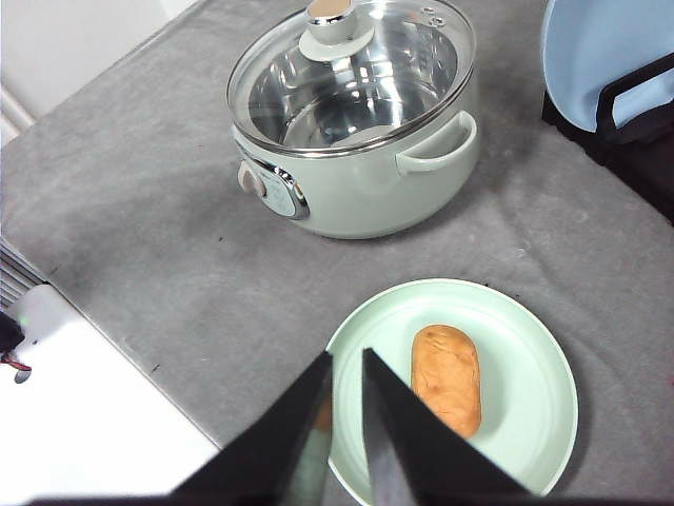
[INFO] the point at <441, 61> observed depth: 459 mm
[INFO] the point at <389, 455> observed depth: 83 mm
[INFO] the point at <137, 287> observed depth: 533 mm
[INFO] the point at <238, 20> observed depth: 831 mm
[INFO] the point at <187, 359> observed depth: 465 mm
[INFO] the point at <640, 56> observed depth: 473 mm
